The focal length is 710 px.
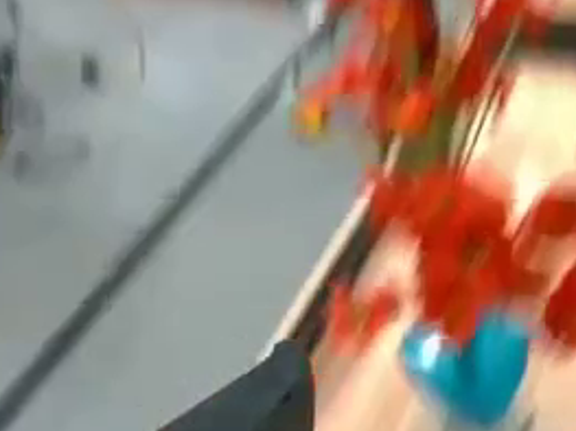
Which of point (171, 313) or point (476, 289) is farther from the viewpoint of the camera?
point (171, 313)

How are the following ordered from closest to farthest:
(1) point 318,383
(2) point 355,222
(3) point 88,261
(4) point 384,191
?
(4) point 384,191, (1) point 318,383, (2) point 355,222, (3) point 88,261

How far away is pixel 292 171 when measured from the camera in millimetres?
2075

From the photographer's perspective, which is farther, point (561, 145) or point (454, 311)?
point (561, 145)

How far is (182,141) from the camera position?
232.2cm

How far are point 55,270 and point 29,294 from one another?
0.304ft

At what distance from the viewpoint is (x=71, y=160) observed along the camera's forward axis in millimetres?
2408

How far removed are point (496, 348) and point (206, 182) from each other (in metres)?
1.754

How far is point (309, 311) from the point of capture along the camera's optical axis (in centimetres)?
61.3

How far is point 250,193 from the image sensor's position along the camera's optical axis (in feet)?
6.758

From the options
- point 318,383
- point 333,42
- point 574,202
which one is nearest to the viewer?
point 574,202

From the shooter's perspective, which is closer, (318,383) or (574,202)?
(574,202)

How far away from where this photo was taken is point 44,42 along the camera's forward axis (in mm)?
3011

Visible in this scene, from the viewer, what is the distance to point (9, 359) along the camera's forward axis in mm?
1885

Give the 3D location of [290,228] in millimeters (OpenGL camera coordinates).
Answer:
(12, -36, -1922)

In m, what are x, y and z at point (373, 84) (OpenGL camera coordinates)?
(0.045, 0.067, -0.366)

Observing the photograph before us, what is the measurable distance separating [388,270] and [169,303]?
129.7 cm

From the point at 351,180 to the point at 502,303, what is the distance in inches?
66.98

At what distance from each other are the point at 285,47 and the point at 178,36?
1.574 feet

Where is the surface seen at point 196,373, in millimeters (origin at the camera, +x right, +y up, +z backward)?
(-208, -368, -1684)

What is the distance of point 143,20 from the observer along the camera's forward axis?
293.7 cm

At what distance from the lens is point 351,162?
202.9 cm

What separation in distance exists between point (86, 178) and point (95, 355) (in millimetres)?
708
